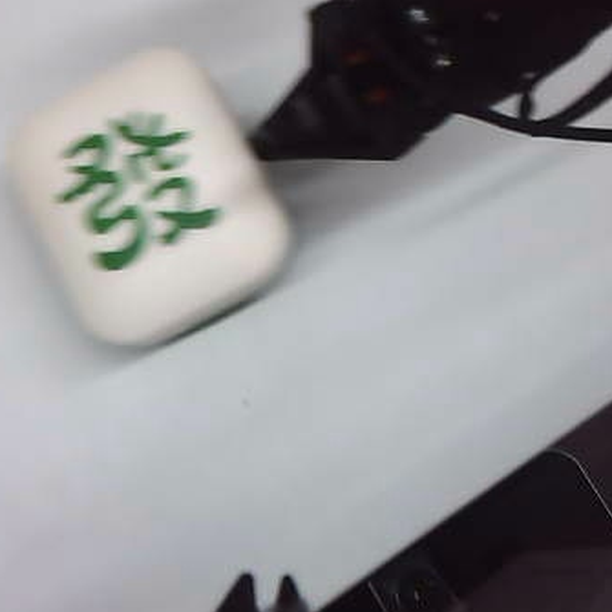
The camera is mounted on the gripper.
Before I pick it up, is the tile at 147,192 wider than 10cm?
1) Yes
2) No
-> 2
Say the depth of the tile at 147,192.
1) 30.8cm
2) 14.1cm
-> 1
